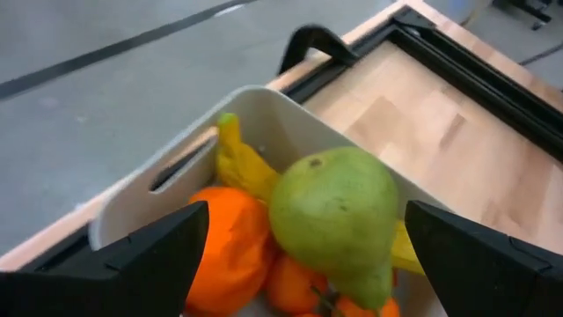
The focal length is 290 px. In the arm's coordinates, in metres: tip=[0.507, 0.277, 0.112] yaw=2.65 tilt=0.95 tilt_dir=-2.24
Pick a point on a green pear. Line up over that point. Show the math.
Green pear: pixel (335, 219)
Going straight down, the gripper lands at: (280, 248)
Offset right in the picture ≈ 0.022 m
Offset up in the picture ≈ 0.008 m
Picture right, in the arm's axes = (cos(yaw), sin(yaw)) = (cos(2.65), sin(2.65)) = (-0.882, 0.472)
Picture up, in the arm's axes = (-sin(yaw), cos(yaw)) = (-0.472, -0.882)
Move = offset right · picture right + offset up · picture up = 0.022 · (-0.882, 0.472) + 0.008 · (-0.472, -0.882) = (-0.023, 0.003) m
Target = tip + move = (0.507, 0.277) + (-0.023, 0.003) = (0.484, 0.280) m
Length of the move = √((-0.023)² + 0.003²) = 0.023 m
Already lined up (within 0.02 m)? 0.023 ≥ 0.02, so no
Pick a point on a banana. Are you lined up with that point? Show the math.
Banana: pixel (239, 163)
Going straight down, the gripper lands at: (280, 248)
Offset right in the picture ≈ -0.025 m
Offset up in the picture ≈ 0.059 m
Picture right, in the arm's axes = (cos(yaw), sin(yaw)) = (cos(2.65), sin(2.65)) = (-0.882, 0.472)
Picture up, in the arm's axes = (-sin(yaw), cos(yaw)) = (-0.472, -0.882)
Move = offset right · picture right + offset up · picture up = -0.025 · (-0.882, 0.472) + 0.059 · (-0.472, -0.882) = (-0.006, -0.064) m
Target = tip + move = (0.507, 0.277) + (-0.006, -0.064) = (0.501, 0.213) m
Length of the move = √((-0.006)² + (-0.064)²) = 0.064 m
Lined up (within 0.02 m)? 0.064 ≥ 0.02, so no
